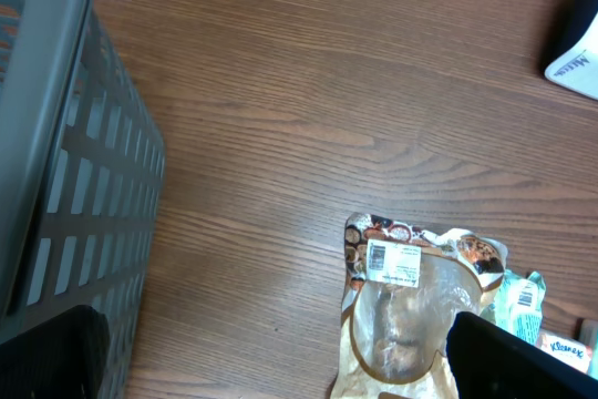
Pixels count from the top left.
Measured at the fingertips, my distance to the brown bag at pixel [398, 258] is 27.1 centimetres.
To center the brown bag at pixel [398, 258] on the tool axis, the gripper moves 11.6 centimetres right and 12.6 centimetres down.
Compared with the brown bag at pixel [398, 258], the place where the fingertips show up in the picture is lower.
